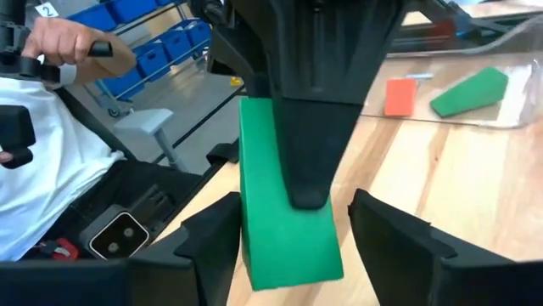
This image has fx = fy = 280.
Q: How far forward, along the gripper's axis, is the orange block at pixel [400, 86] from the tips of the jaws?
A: 22.2 cm from the fingertips.
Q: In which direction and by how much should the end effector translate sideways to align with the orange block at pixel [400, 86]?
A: It comes to 13.4 cm right.
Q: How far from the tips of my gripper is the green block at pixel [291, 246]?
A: Around 2.5 cm to the green block at pixel [291, 246].
